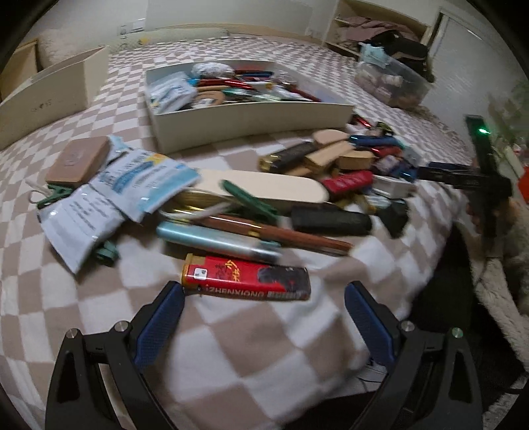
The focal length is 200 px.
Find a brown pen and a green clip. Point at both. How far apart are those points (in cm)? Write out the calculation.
Brown pen: pixel (224, 223), depth: about 14.0 cm
Green clip: pixel (250, 202), depth: about 14.5 cm
Difference in the image plane: about 2.3 cm
Depth difference = 14.5 - 14.0 = 0.5 cm
Straight-line distance = sqrt(difference in the image plane^2 + depth difference^2) = sqrt(2.3^2 + 0.5^2) = 2.4 cm
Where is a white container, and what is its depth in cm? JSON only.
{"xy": [179, 130], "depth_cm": 17.8}
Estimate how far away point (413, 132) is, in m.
0.438
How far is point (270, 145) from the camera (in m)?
0.231
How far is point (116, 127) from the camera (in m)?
0.209
